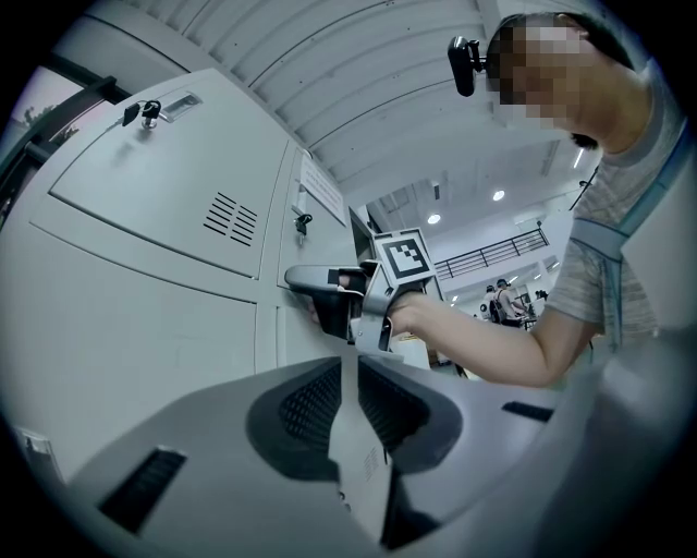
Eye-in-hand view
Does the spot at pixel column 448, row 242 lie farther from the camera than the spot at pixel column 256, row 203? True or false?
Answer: True
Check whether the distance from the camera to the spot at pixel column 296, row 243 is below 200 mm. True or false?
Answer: False
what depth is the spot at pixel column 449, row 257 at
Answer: ~5586 mm
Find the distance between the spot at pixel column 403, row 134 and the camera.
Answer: ~1173 mm
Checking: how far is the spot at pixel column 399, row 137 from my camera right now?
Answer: ~1208 mm
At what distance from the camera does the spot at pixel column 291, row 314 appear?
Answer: ~232 mm
